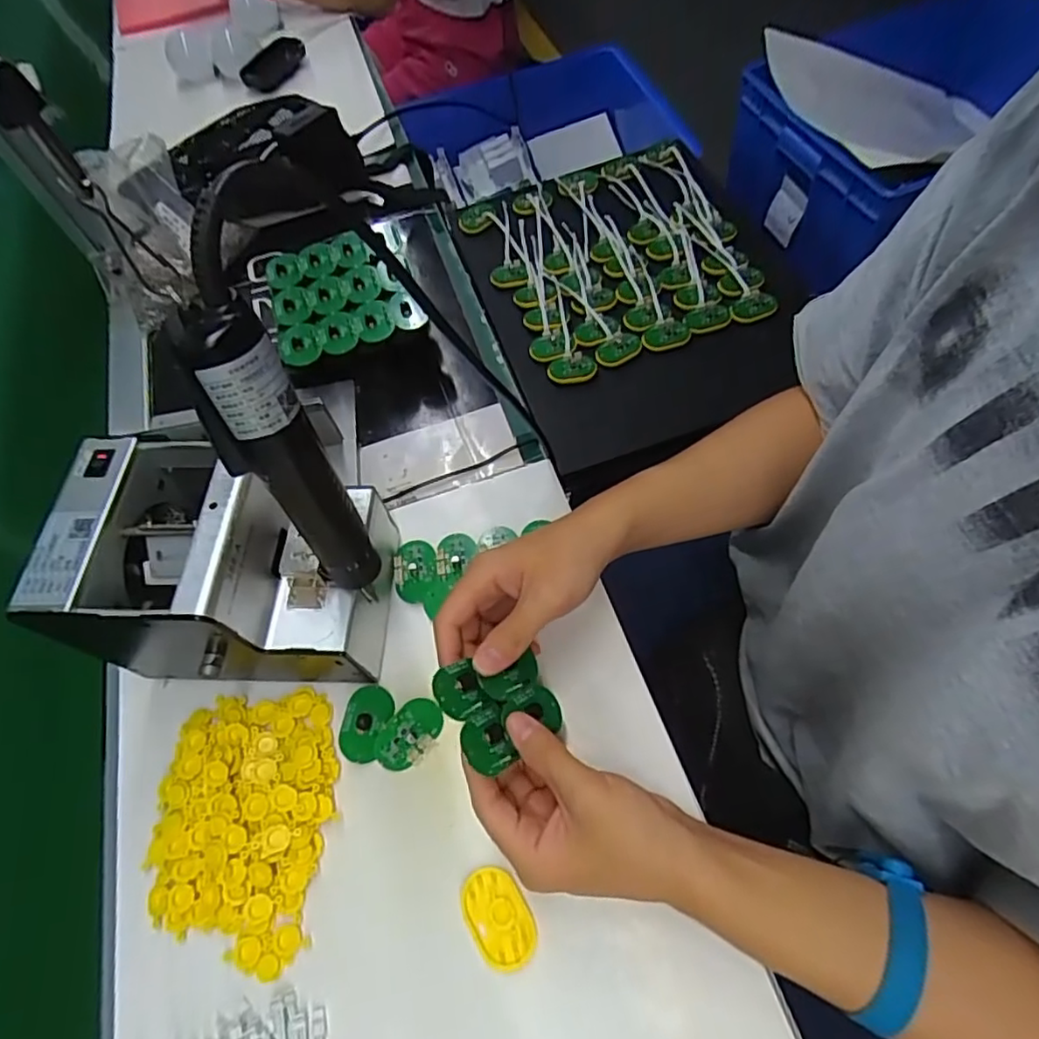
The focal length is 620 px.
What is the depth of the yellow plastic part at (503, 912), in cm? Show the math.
Edge pixels: (475, 869), (521, 968)
Real size across the view ≈ 6.8 cm
Apparent size = √((521 − 475)² + (968 − 869)²) = 109 px
Depth = focal length × real size ÷ apparent size = 620 × 6.8 ÷ 109 = 38.7 cm
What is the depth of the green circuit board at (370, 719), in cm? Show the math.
Edge pixels: (380, 685), (350, 762)
Real size across the view ≈ 5.9 cm
Apparent size = √((380 − 350)² + (762 − 685)²) = 83 px
Depth = focal length × real size ÷ apparent size = 620 × 5.9 ÷ 83 = 44.1 cm
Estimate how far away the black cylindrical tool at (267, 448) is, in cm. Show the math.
Edge pixels: (197, 305), (340, 588)
Real size across the view ≈ 16.5 cm
Apparent size = √((340 − 197)² + (588 − 305)²) = 317 px
Depth = focal length × real size ÷ apparent size = 620 × 16.5 ÷ 317 = 32.3 cm
